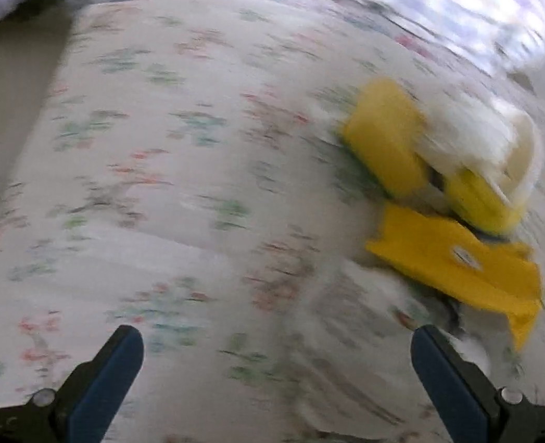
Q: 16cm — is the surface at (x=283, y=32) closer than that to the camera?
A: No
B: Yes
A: A
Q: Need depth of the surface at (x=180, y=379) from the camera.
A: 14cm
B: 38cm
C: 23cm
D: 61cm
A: A
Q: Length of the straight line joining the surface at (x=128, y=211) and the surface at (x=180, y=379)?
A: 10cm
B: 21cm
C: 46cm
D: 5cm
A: A
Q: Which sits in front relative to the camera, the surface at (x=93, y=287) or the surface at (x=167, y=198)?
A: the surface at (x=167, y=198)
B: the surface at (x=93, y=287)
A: B
